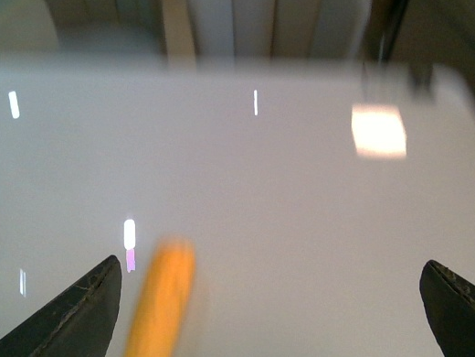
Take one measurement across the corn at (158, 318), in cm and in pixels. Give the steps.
Physical span: about 4.7 cm
Edge pixels: (135, 312), (181, 325)
Apparent span = sqrt((181 - 135)^2 + (325 - 312)^2) = 48 px
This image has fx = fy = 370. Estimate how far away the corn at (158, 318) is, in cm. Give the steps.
Depth = focal length * physical span / apparent span = 370 * 4.7 / 48 = 36.2 cm
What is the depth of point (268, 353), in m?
0.371
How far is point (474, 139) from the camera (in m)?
0.604
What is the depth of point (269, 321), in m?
0.392
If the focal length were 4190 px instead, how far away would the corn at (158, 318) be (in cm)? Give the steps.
Depth = focal length * physical span / apparent span = 4190 * 4.7 / 48 = 410.3 cm
